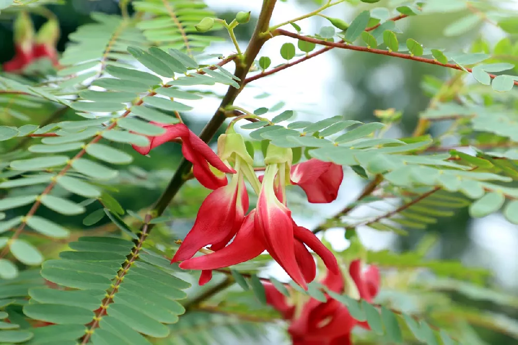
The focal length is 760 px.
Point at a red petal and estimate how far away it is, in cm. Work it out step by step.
Position in the image: (278, 235)
Edges: (263, 184), (304, 288)
Size in the image = √((304 − 263)² + (288 − 184)²) = 112 px
Real size ≈ 4.5 cm
Depth = focal length × real size / size in the image = 760 × 4.5 / 112 = 30.5 cm
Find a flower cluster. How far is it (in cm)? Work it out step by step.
Position in the image: (236, 206)
Edges: (133, 147), (337, 263)
Size in the image = √((337 − 133)² + (263 − 147)²) = 235 px
Real size ≈ 9.8 cm
Depth = focal length × real size / size in the image = 760 × 9.8 / 235 = 31.7 cm
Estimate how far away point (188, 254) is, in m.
0.311
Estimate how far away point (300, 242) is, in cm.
31.7
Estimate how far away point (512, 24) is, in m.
0.380
